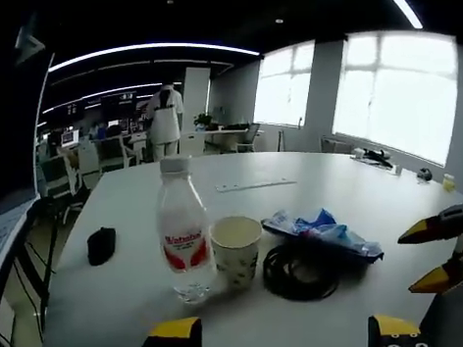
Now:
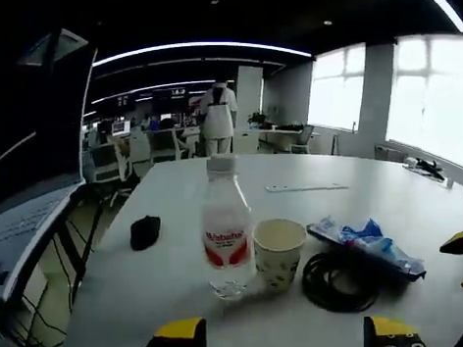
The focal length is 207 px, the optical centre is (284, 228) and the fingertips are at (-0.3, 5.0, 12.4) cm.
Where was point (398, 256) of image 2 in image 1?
[354, 240]
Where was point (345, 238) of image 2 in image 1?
[300, 230]
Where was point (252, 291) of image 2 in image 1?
[216, 291]
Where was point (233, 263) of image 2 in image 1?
[194, 264]
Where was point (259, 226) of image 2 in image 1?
[216, 225]
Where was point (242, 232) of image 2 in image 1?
[200, 232]
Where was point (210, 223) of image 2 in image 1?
[168, 227]
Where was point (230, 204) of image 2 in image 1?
[186, 205]
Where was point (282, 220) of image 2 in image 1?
[236, 217]
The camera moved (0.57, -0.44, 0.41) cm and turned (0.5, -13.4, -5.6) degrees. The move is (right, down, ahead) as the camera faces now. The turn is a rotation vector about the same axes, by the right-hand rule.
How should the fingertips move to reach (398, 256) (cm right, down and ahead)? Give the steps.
In image 1: (354, 240)
Lens distortion: too large to triangulate
Estimated depth: about 26.5 cm
Right of the camera: about 16.4 cm
Down from the camera: about 4.1 cm
From the fingertips = (right, down, depth) - fingertips = (16.4, 4.1, 26.5) - (-0.3, 5.0, 12.4) = (16.7, -0.9, 14.1) cm
Is that point where the fingertips would close? no
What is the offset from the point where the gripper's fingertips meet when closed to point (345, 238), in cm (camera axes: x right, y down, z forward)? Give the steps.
In image 1: (300, 230)
Lens distortion: small
With the camera's turn undone = (300, 230) rotated by (-0.5, 13.4, 5.6) degrees = (350, 236)
Disparity in x = 350 - 345 = 5 px, too small to triangulate
Estimated depth: about 34.8 cm
Right of the camera: about 10.6 cm
Down from the camera: about 1.8 cm
From the fingertips = (right, down, depth) - fingertips = (10.6, 1.8, 34.8) - (-0.3, 5.0, 12.4) = (10.9, -3.2, 22.4) cm
Is that point where the fingertips would close? no
